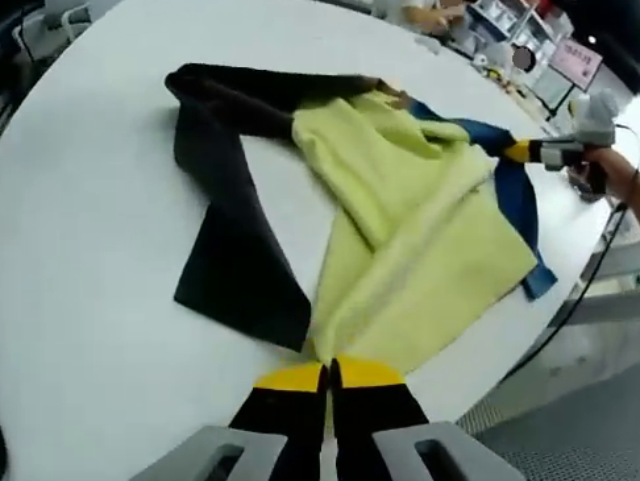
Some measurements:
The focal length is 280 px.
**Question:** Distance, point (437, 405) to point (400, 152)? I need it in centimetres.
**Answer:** 21.4

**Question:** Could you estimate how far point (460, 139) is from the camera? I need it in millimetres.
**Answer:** 266

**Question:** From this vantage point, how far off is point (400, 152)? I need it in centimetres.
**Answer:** 24.0

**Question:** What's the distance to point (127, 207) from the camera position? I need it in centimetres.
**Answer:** 15.5

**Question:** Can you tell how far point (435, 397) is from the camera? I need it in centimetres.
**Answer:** 16.3

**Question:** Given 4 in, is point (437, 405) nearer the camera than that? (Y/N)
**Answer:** N

